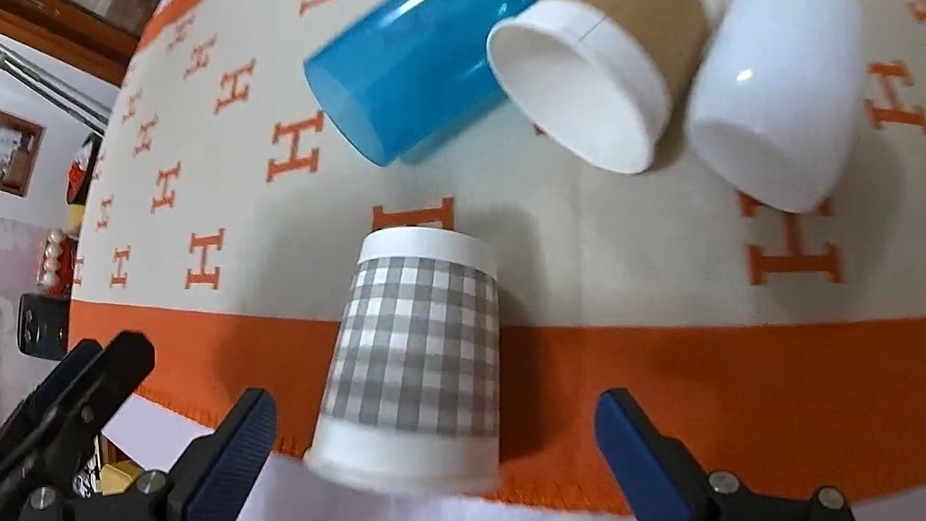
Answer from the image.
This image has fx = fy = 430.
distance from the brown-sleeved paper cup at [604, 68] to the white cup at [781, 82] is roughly 62 millimetres
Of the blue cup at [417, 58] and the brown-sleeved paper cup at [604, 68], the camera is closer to the brown-sleeved paper cup.
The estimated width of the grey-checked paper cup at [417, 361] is 57 millimetres.
